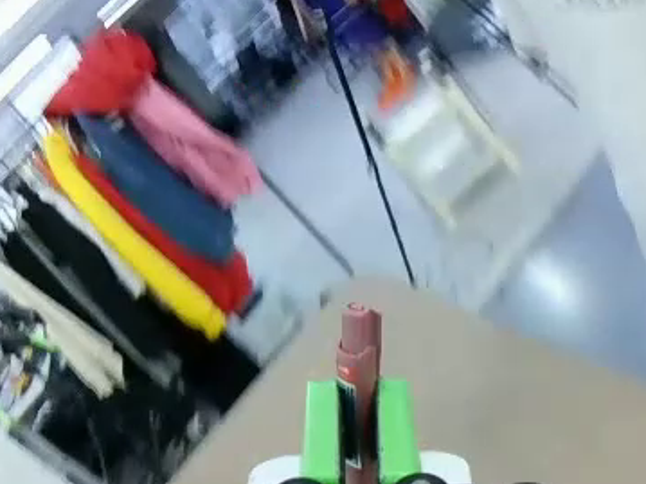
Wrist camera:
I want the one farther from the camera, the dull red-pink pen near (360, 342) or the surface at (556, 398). surface at (556, 398)
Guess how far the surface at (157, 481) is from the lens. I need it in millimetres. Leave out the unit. 3070
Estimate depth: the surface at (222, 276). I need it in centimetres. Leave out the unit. 200.4
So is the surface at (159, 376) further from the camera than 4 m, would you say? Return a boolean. false
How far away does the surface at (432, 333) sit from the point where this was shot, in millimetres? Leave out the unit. 825
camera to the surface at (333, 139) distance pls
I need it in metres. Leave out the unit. 4.952
